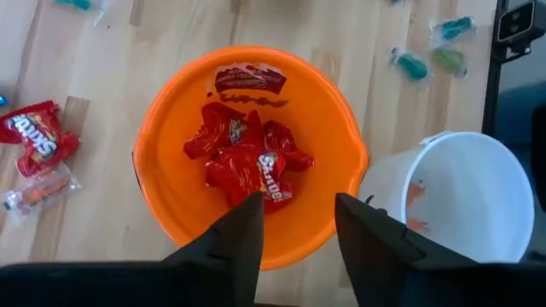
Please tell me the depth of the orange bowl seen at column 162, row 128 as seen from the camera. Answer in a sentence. Looking through the camera, the orange bowl seen at column 162, row 128 is about 201 millimeters away.
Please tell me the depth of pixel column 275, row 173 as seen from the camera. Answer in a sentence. Looking through the camera, pixel column 275, row 173 is about 267 millimeters away.
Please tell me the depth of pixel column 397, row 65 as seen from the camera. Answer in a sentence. Looking through the camera, pixel column 397, row 65 is about 378 millimeters away.
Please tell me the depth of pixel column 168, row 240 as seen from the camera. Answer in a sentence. Looking through the camera, pixel column 168, row 240 is about 314 millimeters away.
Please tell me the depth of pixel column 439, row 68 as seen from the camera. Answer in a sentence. Looking through the camera, pixel column 439, row 68 is about 391 millimeters away.
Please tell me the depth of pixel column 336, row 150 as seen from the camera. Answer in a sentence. Looking through the camera, pixel column 336, row 150 is about 241 millimeters away.
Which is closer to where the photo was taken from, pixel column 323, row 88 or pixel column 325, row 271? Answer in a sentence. In the depth comparison of pixel column 323, row 88 and pixel column 325, row 271, the closer one is pixel column 323, row 88.
